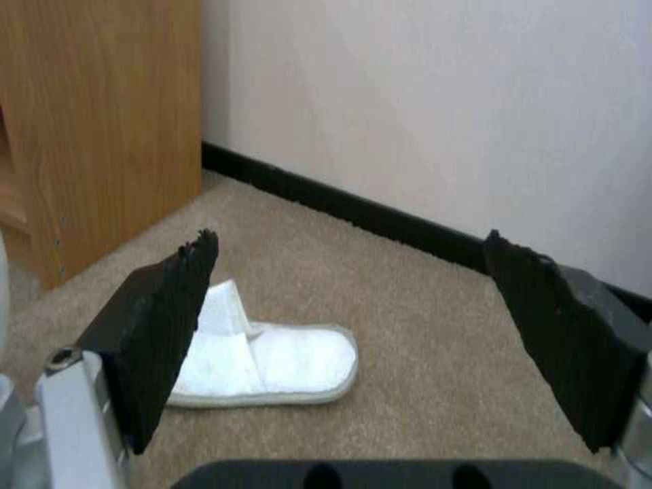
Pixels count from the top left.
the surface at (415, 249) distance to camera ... 66 cm
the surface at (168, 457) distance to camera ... 31 cm
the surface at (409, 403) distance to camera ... 40 cm
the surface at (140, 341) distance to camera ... 7 cm
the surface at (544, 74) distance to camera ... 51 cm
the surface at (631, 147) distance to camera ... 50 cm
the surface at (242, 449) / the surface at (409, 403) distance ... 20 cm
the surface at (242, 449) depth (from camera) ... 33 cm
